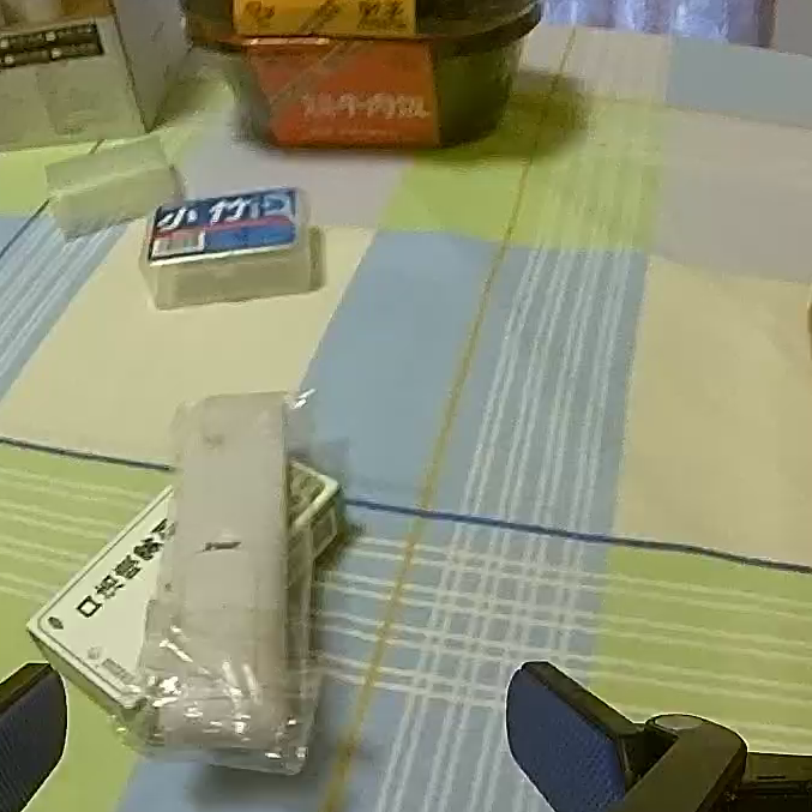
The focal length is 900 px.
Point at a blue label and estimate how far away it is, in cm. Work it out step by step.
Position in the image: (263, 217)
Edge pixels: (152, 232), (298, 216)
Apparent size = sqrt((298 - 152)^2 + (232 - 216)^2) = 147 px
Actual size ≈ 7.5 cm
Depth = focal length * actual size / apparent size = 900 * 7.5 / 147 = 45.9 cm
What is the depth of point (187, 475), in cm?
32.7
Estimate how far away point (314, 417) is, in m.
0.389
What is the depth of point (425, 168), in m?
0.497
